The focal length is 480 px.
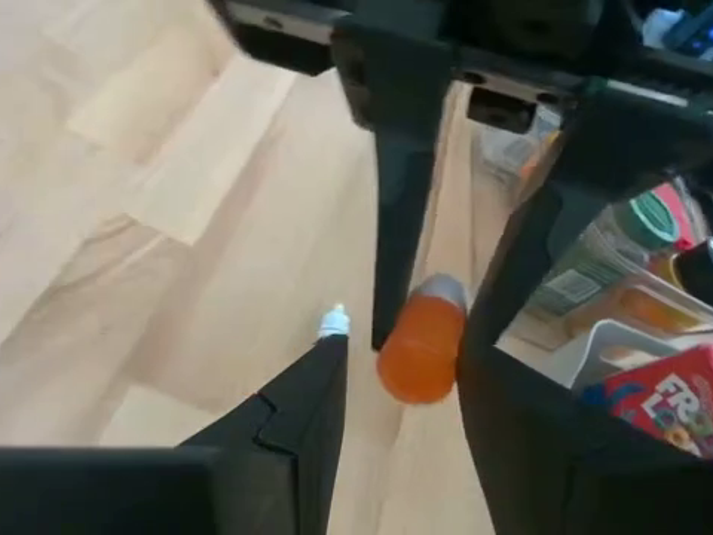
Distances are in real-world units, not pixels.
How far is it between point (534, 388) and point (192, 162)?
26.0 centimetres

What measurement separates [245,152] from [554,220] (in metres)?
0.24

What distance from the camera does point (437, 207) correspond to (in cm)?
37.2

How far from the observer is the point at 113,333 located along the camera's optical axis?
22.0cm

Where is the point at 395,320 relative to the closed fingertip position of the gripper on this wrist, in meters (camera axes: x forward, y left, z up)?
(0.015, 0.003, 0.006)

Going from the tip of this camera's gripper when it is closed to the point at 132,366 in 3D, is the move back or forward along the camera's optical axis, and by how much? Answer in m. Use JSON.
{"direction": "forward", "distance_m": 0.108}

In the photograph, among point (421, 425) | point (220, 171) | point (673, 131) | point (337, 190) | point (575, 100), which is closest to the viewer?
point (673, 131)

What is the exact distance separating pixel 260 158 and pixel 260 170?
0.01 meters

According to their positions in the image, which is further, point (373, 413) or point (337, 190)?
point (337, 190)

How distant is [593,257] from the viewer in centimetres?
29.2

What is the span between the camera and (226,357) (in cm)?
23.8

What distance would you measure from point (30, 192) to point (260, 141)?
13.7 cm

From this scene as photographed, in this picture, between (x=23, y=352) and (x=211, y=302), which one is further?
(x=211, y=302)

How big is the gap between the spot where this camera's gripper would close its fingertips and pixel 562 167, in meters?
0.06

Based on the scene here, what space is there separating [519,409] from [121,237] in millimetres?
227

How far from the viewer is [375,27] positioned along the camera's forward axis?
109 mm

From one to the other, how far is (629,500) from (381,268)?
8.1 centimetres

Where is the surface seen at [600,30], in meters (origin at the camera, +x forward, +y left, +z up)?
(0.114, -0.059, 0.057)

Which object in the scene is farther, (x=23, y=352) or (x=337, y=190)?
(x=337, y=190)

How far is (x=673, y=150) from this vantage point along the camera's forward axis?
103mm

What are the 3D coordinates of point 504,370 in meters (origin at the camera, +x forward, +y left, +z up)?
(0.084, -0.026, -0.018)

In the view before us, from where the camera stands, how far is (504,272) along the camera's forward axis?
118 mm

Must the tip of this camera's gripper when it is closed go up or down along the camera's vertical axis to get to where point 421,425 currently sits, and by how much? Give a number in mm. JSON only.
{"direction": "down", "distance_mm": 69}

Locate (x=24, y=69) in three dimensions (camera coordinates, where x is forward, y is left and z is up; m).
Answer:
(0.270, 0.184, 0.110)

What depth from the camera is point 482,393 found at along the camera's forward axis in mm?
88

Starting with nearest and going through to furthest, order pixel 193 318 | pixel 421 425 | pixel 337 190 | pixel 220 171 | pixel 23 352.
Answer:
pixel 23 352 → pixel 193 318 → pixel 421 425 → pixel 220 171 → pixel 337 190

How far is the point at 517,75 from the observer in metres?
0.13
